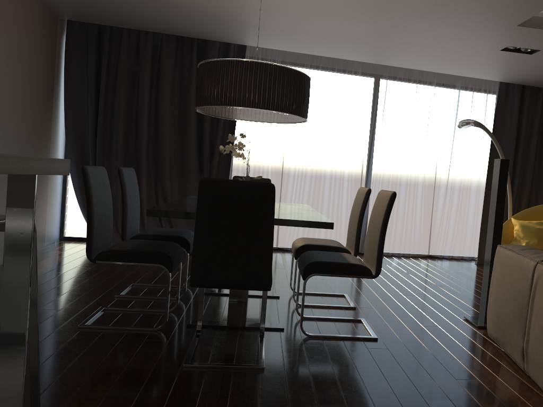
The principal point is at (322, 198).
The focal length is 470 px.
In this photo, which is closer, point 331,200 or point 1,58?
point 1,58

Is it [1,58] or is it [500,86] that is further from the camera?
[500,86]

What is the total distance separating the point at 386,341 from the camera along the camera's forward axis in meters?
2.99

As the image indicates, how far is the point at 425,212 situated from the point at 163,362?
192 inches

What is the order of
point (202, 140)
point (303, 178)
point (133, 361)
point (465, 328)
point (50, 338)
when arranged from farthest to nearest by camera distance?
point (303, 178) → point (202, 140) → point (465, 328) → point (50, 338) → point (133, 361)

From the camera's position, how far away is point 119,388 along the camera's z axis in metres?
2.08

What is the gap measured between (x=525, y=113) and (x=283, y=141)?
3.37 m

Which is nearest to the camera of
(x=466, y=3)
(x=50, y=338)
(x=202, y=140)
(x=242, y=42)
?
(x=50, y=338)

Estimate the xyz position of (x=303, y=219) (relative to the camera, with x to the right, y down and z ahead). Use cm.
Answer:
(-11, 12, 275)

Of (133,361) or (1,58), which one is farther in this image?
(1,58)

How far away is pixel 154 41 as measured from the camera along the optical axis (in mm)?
5561

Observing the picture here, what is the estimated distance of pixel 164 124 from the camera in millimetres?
5574

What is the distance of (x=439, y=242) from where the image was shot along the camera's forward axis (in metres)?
6.74

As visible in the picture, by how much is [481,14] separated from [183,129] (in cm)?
358

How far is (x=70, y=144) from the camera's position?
215 inches

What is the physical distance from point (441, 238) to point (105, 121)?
4.68 meters

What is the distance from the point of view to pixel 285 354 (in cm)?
263

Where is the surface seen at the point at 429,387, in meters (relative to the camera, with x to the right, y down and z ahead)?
(0.54, 0.95, 2.36)

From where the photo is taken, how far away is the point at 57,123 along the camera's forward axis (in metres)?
5.27

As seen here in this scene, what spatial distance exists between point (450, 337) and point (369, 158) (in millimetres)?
3603

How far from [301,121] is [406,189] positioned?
3.35 meters

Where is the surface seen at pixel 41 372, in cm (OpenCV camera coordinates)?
(-130, 81, 216)

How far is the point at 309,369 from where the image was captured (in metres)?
2.46
